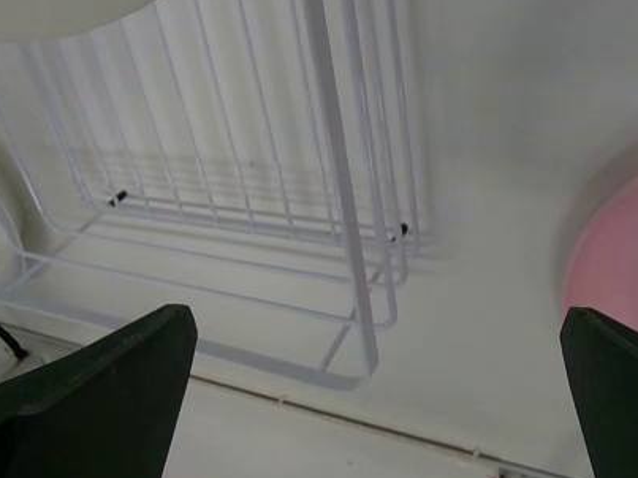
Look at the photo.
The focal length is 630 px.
Which one is more in the foreground, point [292, 54] or point [95, 159]?
a: point [292, 54] b: point [95, 159]
Answer:
a
whats closer to the camera point [148, 171] or point [40, 263]
a: point [40, 263] b: point [148, 171]
Answer:
b
What depth does the camera see point [570, 163] at?
a: 11 inches b: 24 inches c: 5 inches
Answer:
a
